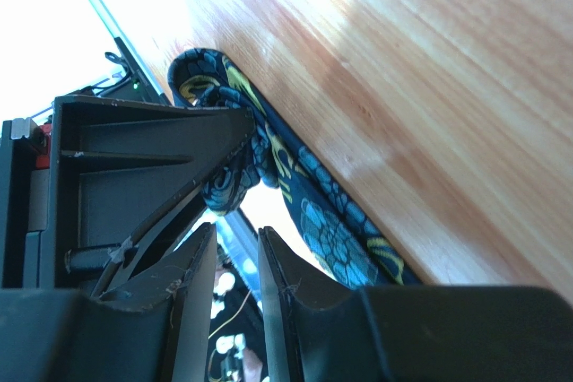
### How far is the roll near (228,179) from where the fingertips are in inches?
~0.9 inches

